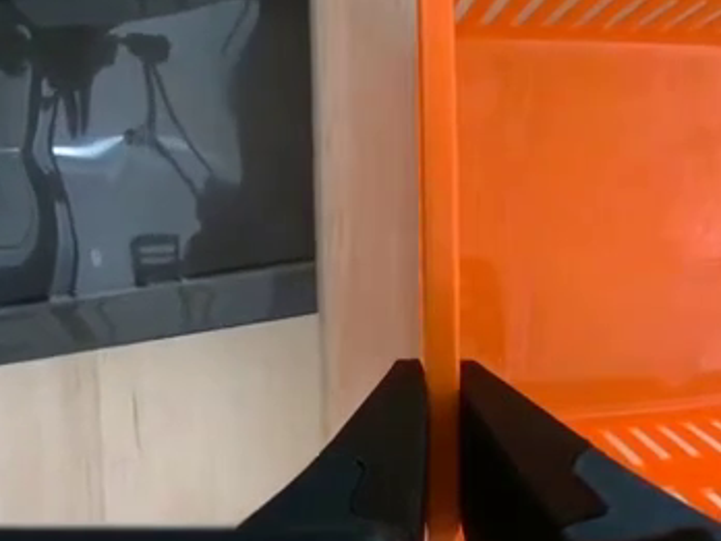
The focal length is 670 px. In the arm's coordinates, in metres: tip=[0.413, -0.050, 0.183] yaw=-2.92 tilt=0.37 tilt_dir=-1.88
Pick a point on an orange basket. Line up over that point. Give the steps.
Orange basket: pixel (697, 204)
Going straight down, the gripper lands at: (320, 293)
Offset right in the picture ≈ 0.112 m
Offset up in the picture ≈ 0.035 m
Picture right, in the arm's axes = (cos(yaw), sin(yaw)) = (cos(-2.92), sin(-2.92)) = (-0.976, -0.220)
Picture up, in the arm's axes = (-sin(yaw), cos(yaw)) = (0.220, -0.976)
Move = offset right × picture right + offset up × picture up = 0.112 × (-0.976, -0.220) + 0.035 × (0.220, -0.976) = (-0.102, -0.059) m
New position = tip + move = (0.413, -0.050) + (-0.102, -0.059) = (0.311, -0.109) m
Distance to move = √((-0.102)² + (-0.059)²) = 0.118 m
Lined up before moving (within 0.02 m)? 0.118 ≥ 0.02, so no
